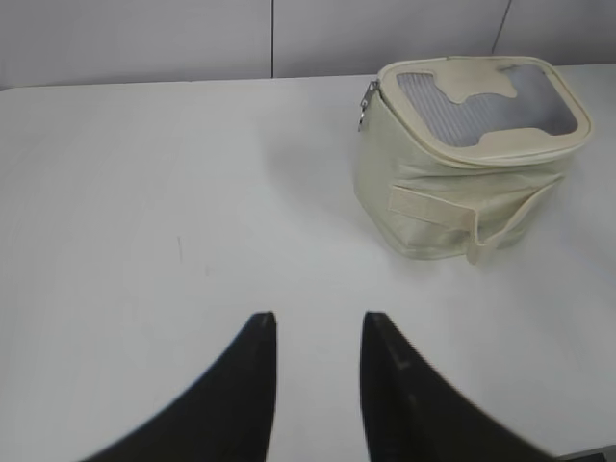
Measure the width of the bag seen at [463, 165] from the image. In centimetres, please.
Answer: 19.5 cm
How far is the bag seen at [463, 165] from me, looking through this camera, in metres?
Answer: 0.383 m
